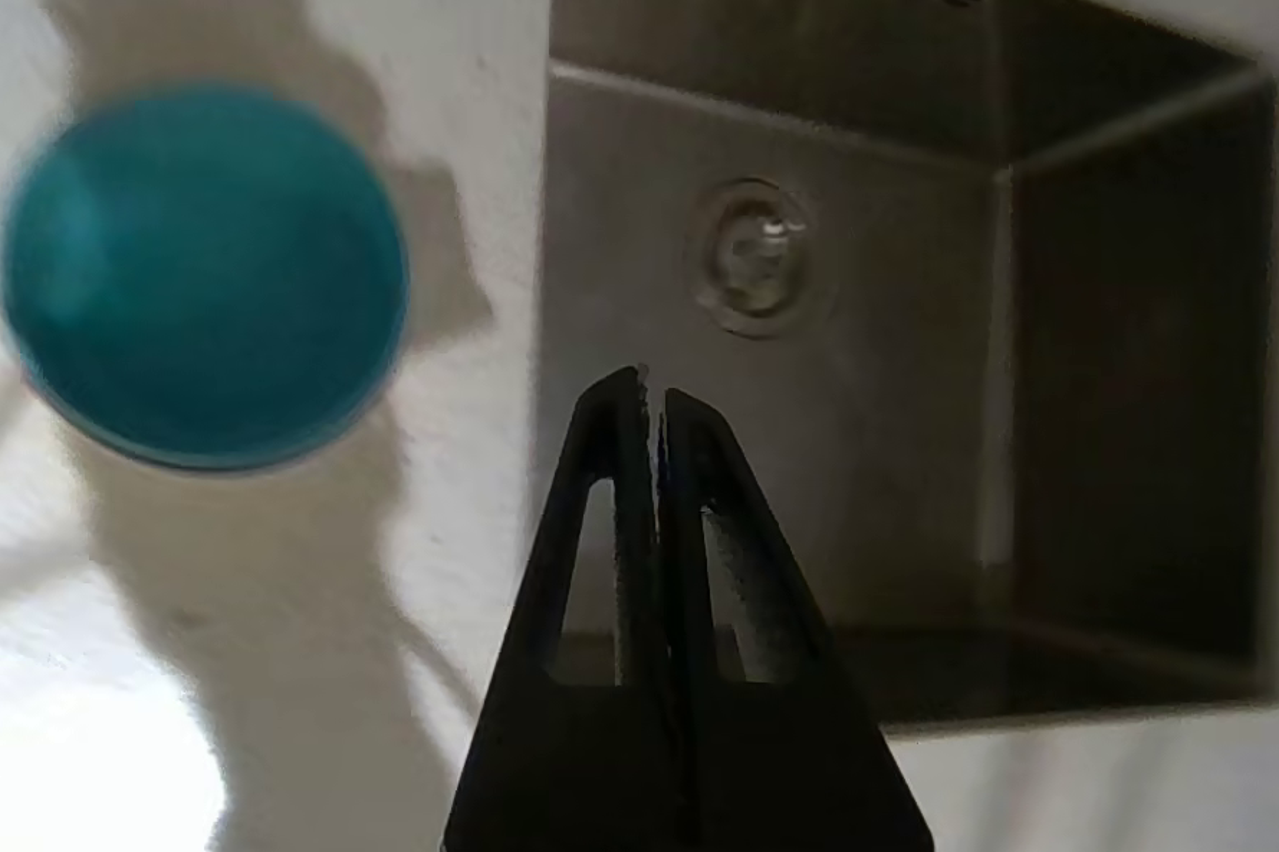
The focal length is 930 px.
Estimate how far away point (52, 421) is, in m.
0.31
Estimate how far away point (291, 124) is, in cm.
28.4
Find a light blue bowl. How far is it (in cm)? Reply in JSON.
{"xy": [200, 252], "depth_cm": 29.7}
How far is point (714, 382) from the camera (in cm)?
65.6
